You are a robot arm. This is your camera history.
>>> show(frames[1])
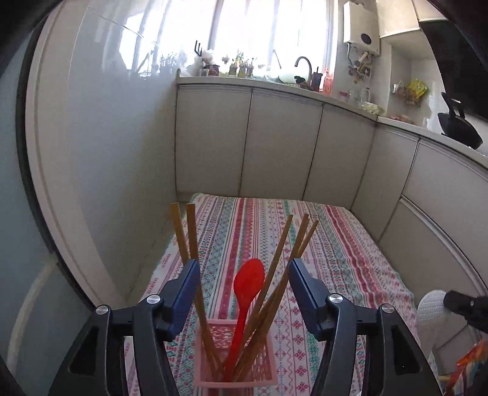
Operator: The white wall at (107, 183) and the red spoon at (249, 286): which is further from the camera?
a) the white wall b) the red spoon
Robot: a) the white wall
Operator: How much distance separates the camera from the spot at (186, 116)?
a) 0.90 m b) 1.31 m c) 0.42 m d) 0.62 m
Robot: a) 0.90 m
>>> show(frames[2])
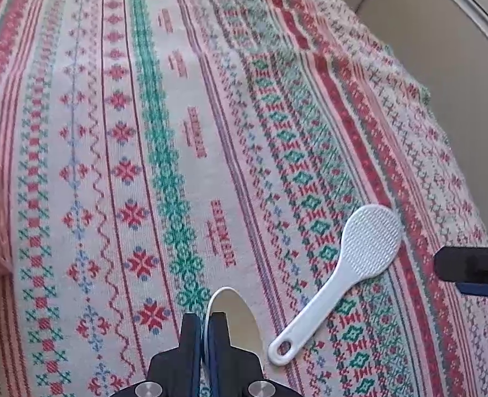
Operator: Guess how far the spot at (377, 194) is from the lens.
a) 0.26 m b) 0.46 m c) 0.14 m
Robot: a) 0.26 m
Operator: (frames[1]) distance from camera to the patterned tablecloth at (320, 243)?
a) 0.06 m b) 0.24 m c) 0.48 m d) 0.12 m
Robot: c) 0.48 m
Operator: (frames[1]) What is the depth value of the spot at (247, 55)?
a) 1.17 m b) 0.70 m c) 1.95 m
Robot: a) 1.17 m
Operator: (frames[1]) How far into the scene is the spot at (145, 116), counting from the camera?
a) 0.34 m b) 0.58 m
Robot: b) 0.58 m
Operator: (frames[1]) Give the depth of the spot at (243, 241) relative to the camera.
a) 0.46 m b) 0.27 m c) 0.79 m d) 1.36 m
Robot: a) 0.46 m
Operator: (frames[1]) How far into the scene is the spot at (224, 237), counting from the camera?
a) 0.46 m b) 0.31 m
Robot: a) 0.46 m
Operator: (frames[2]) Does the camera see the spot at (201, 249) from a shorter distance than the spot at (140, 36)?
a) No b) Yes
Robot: b) Yes
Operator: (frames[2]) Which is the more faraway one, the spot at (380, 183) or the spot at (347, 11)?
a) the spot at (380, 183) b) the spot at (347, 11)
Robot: b) the spot at (347, 11)
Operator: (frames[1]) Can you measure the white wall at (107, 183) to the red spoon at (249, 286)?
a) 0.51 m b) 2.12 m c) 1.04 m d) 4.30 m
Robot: a) 0.51 m
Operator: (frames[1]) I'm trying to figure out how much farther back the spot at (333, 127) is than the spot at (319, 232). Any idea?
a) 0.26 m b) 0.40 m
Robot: b) 0.40 m
